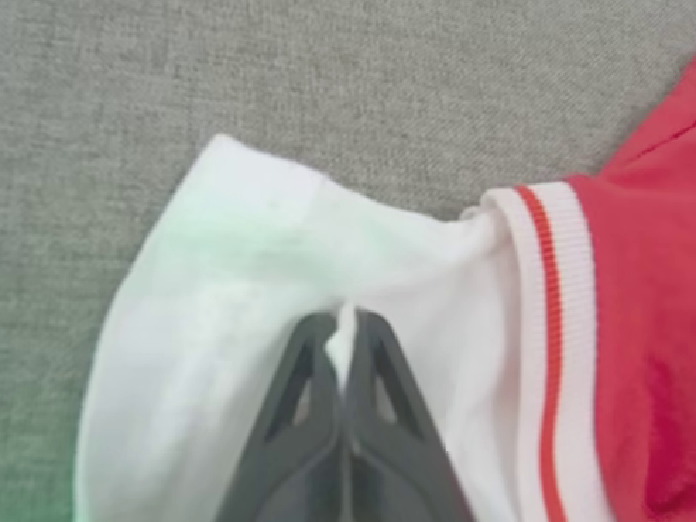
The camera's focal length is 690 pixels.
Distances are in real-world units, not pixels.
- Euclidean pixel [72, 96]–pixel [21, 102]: 0.8 centimetres
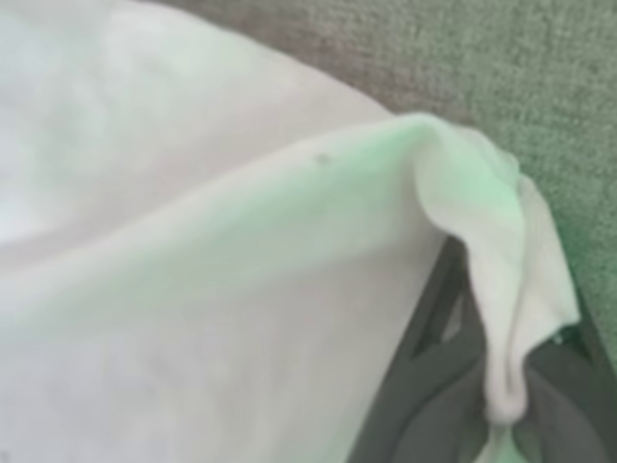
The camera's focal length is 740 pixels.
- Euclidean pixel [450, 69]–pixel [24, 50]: 5.5 centimetres
